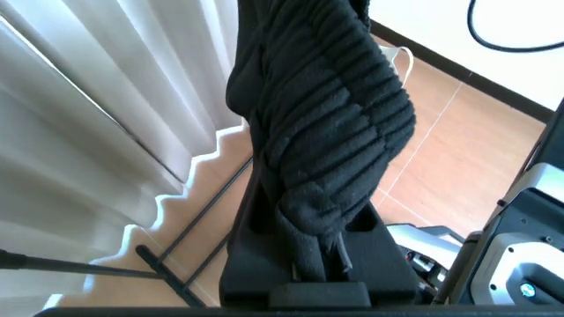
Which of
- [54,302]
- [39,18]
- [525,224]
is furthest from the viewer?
[54,302]

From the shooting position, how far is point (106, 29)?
70.2 centimetres

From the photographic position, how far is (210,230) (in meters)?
1.302

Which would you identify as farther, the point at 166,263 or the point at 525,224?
the point at 166,263

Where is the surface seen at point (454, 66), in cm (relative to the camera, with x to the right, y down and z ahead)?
(96.7, -49.8, 157.2)

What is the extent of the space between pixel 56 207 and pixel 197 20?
28.21 inches

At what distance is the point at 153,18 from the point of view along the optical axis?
783 mm

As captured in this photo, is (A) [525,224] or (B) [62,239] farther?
(B) [62,239]

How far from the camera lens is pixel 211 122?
1274mm

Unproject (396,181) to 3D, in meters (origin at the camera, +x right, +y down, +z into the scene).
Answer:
(0.566, 0.124, 1.386)

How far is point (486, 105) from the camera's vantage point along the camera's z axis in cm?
153.6

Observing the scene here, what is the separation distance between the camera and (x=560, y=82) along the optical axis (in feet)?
4.282

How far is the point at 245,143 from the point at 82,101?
0.817 metres

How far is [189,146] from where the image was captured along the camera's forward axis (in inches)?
49.17

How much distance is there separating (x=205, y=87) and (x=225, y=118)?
9.27 inches

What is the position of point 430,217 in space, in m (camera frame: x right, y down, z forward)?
(0.695, 0.286, 1.309)

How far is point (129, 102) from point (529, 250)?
0.985 metres

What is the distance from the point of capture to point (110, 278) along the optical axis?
123.9 cm

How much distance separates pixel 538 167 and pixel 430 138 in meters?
1.117

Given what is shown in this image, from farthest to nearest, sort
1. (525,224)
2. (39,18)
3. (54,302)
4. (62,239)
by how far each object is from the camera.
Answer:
(54,302)
(62,239)
(39,18)
(525,224)

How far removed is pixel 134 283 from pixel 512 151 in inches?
74.81

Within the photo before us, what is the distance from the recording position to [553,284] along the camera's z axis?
15.01 inches

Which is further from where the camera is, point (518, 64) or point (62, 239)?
point (518, 64)
